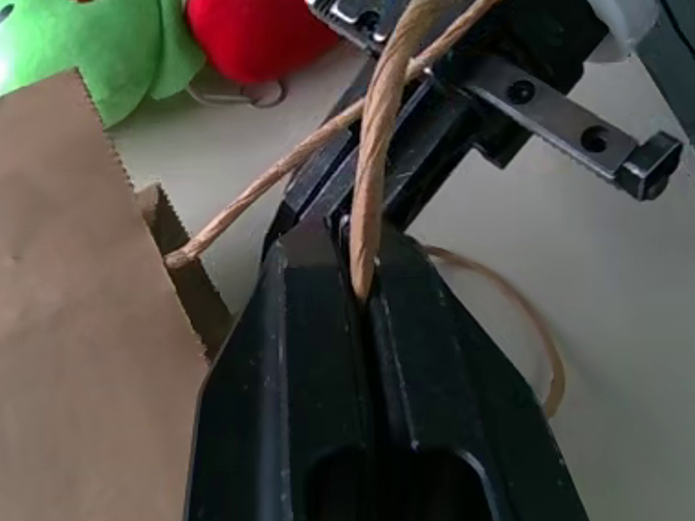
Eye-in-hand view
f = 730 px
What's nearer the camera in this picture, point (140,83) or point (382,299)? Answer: point (382,299)
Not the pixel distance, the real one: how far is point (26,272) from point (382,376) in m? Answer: 0.093
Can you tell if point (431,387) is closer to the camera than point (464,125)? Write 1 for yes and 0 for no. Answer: 1
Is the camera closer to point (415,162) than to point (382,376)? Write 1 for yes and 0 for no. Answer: 0
